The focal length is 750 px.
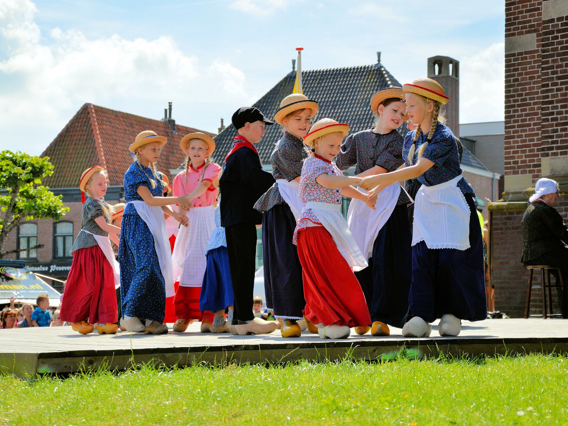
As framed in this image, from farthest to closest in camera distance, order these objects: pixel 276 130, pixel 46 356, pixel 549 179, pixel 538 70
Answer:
pixel 276 130 → pixel 538 70 → pixel 549 179 → pixel 46 356

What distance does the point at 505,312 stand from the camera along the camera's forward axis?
12052mm

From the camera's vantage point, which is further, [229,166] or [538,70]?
[538,70]

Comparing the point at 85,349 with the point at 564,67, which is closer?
the point at 85,349

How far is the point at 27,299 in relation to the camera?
21.8 m

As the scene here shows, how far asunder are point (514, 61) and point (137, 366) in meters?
9.49

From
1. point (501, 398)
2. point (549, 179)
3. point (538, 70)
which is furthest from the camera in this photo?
point (538, 70)

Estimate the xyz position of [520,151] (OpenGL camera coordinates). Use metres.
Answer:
(3.82, 0.99, -12.08)

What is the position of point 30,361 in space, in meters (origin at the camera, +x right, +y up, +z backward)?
(-1.54, -0.90, -4.53)

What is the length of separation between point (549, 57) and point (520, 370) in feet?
27.7

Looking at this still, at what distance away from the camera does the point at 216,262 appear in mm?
7042

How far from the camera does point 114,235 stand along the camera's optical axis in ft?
26.5

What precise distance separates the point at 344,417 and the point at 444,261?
239 cm

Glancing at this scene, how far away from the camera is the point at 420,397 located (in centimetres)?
366

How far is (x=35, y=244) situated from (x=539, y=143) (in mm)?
38381

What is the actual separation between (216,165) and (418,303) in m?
2.92

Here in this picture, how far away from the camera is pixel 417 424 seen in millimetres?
3221

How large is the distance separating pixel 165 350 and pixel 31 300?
61.0 ft

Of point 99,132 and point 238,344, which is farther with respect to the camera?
point 99,132

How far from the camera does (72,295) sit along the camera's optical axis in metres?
7.73

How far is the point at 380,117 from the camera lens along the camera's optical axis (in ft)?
22.0

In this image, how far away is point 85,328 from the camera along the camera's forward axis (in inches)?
302

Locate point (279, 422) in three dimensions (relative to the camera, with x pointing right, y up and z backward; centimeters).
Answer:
(-2, -93, -332)
